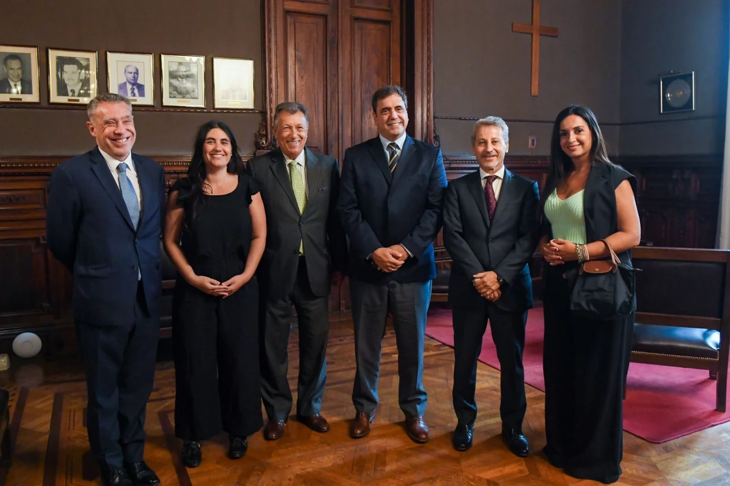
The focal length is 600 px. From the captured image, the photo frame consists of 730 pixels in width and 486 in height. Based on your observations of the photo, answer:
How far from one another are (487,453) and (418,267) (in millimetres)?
906

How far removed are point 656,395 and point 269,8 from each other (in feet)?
13.1

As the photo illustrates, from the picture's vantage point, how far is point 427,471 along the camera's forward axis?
102 inches

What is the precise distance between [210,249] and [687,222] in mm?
4869

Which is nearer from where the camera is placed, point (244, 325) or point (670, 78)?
point (244, 325)

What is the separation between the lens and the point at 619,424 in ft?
8.05

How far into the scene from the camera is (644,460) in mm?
2672

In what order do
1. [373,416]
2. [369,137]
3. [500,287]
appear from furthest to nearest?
[369,137] > [373,416] > [500,287]

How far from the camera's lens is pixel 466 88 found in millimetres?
5770

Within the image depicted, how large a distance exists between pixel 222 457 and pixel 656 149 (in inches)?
207

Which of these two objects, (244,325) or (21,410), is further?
(21,410)

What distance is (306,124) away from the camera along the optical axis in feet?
9.34

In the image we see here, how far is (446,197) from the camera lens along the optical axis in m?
2.79

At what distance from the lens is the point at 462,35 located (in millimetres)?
5703

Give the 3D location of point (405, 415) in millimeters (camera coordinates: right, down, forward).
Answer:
(202, 860, 2984)

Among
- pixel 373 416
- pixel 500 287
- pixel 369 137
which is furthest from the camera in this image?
pixel 369 137

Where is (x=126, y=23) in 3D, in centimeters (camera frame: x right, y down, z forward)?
(-180, -166, 451)

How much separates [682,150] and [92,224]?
18.0ft

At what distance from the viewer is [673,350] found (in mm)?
3238

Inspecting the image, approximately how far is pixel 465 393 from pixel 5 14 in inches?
158

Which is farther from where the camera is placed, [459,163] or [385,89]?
[459,163]

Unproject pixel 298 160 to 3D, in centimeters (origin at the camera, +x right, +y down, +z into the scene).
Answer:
(-32, -40, 287)

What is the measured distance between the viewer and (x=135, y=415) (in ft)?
8.22
